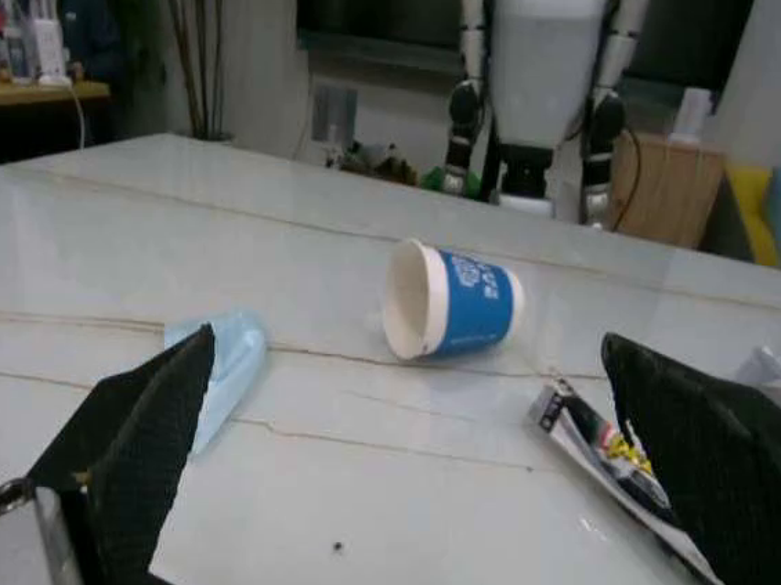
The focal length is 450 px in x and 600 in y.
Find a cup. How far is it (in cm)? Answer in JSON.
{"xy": [451, 303], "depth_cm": 38.5}
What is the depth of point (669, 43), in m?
1.841
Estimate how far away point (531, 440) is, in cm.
35.3
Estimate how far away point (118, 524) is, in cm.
7.6
